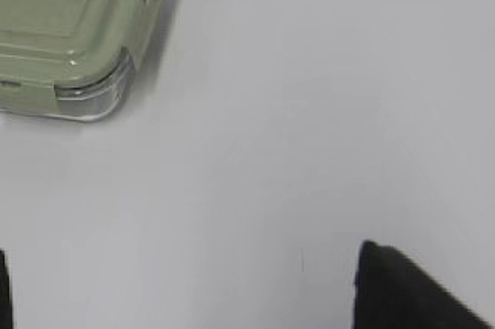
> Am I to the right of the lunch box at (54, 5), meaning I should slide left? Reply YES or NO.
YES
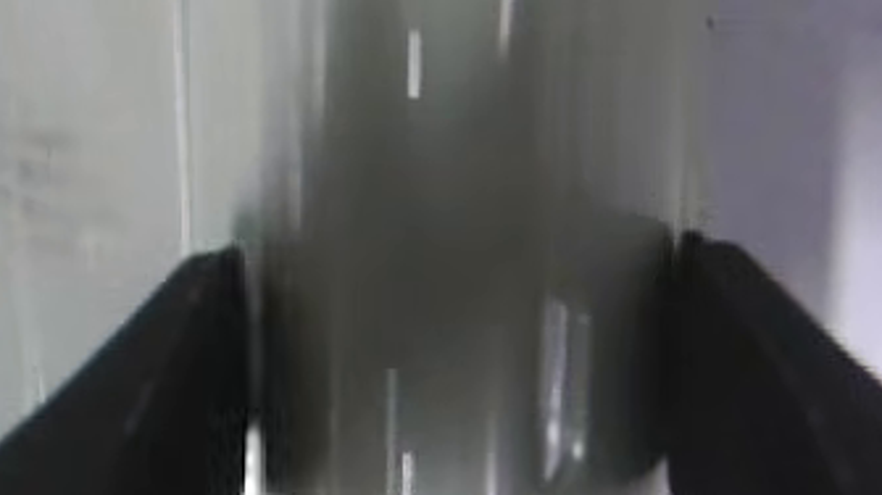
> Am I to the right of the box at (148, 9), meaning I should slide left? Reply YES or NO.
YES
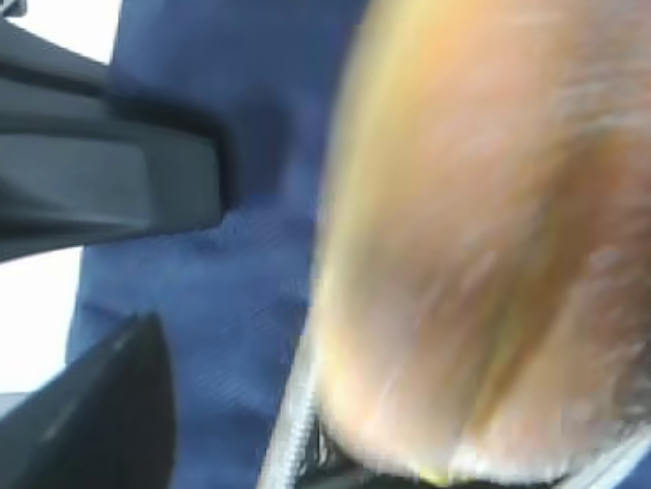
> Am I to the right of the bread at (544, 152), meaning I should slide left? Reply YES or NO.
NO
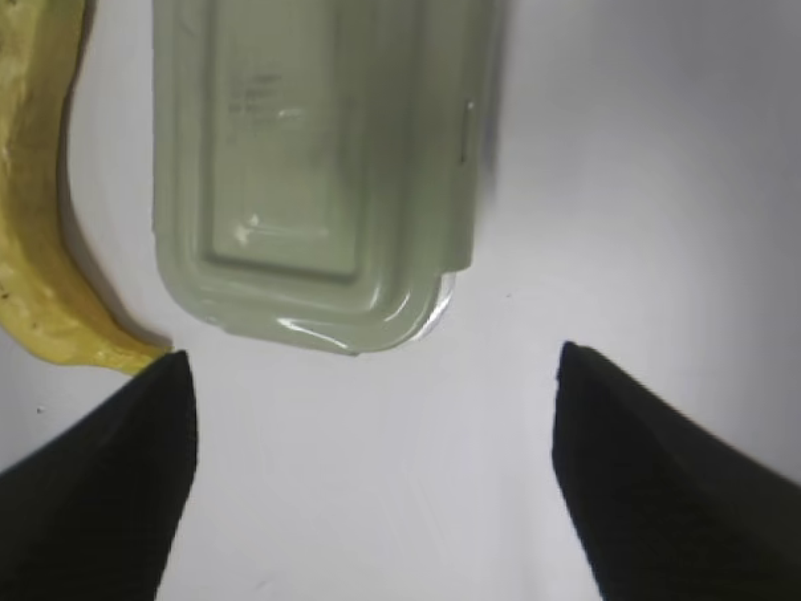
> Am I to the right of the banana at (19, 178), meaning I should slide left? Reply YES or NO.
YES
